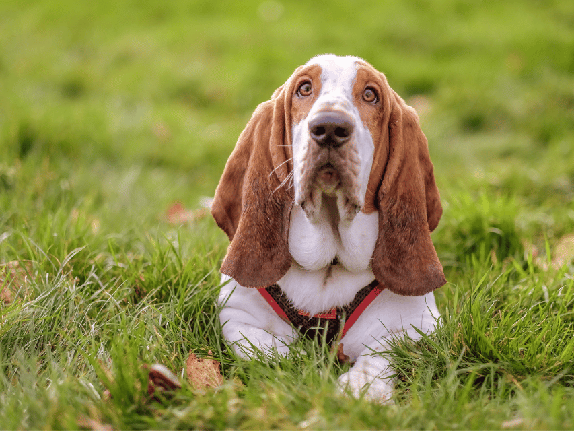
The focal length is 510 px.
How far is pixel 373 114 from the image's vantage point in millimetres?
2079

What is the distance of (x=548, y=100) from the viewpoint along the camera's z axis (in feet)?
18.1

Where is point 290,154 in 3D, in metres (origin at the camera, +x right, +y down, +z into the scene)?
(0.01, -0.25, 2.11)

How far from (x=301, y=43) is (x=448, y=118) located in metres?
2.27

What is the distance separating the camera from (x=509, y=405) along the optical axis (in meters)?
1.69

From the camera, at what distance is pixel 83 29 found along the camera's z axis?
7.65m

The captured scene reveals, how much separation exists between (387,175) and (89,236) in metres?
1.62

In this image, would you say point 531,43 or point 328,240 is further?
point 531,43

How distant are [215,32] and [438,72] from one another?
3100 millimetres

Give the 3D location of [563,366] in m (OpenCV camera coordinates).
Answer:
(1.05, 0.57, 1.94)

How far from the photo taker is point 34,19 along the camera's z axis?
765 centimetres

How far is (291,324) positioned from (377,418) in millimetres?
688

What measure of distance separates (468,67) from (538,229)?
373 cm

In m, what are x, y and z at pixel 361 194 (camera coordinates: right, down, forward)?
(0.29, -0.08, 1.99)

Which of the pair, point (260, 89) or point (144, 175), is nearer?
point (144, 175)

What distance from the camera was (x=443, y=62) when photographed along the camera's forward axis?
6696 mm

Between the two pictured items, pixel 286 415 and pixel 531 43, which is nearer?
pixel 286 415

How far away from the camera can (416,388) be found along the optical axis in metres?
1.77

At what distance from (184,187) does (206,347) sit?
7.39 feet

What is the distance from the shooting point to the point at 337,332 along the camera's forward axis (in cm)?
216

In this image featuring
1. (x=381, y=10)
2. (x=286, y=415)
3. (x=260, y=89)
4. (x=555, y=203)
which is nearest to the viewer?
(x=286, y=415)

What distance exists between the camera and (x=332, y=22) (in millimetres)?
7595

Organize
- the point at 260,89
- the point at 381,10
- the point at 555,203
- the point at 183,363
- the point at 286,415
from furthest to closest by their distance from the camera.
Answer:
1. the point at 381,10
2. the point at 260,89
3. the point at 555,203
4. the point at 183,363
5. the point at 286,415
